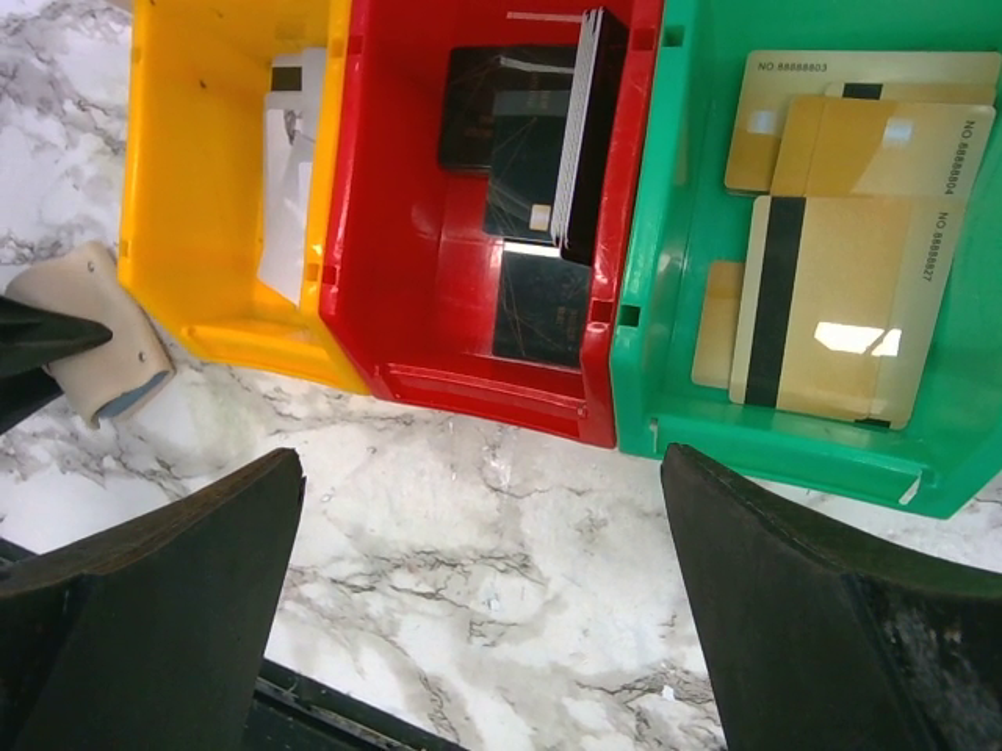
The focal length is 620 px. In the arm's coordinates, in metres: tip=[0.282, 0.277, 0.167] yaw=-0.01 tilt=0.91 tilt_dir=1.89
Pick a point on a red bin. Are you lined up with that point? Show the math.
Red bin: pixel (392, 283)
Going straight down, the gripper lands at: (589, 421)
Gap right in the image ≈ -0.093 m
Gap up in the image ≈ 0.060 m
Image right, in the arm's axes = (cos(yaw), sin(yaw)) = (cos(-0.01), sin(-0.01)) = (1.000, -0.010)
Image up, in the arm's axes = (-sin(yaw), cos(yaw)) = (0.010, 1.000)
Move = gap right × image right + gap up × image up = -0.093 × (1.000, -0.010) + 0.060 × (0.010, 1.000) = (-0.092, 0.061) m
Goal = tip + move = (0.282, 0.277) + (-0.092, 0.061) = (0.190, 0.338) m
Distance to move = √((-0.092)² + 0.061²) = 0.110 m
Lined up (within 0.02 m)? 0.110 ≥ 0.02, so no
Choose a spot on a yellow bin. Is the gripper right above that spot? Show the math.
Yellow bin: pixel (188, 235)
Going straight down, the gripper lands at: (589, 421)
Gap right in the image ≈ -0.209 m
Gap up in the image ≈ 0.091 m
Image right, in the arm's axes = (cos(yaw), sin(yaw)) = (cos(-0.01), sin(-0.01)) = (1.000, -0.010)
Image up, in the arm's axes = (-sin(yaw), cos(yaw)) = (0.010, 1.000)
Move = gap right × image right + gap up × image up = -0.209 × (1.000, -0.010) + 0.091 × (0.010, 1.000) = (-0.208, 0.093) m
Goal = tip + move = (0.282, 0.277) + (-0.208, 0.093) = (0.074, 0.370) m
Distance to move = √((-0.208)² + 0.093²) = 0.228 m
Lined up (within 0.02 m)? 0.228 ≥ 0.02, so no
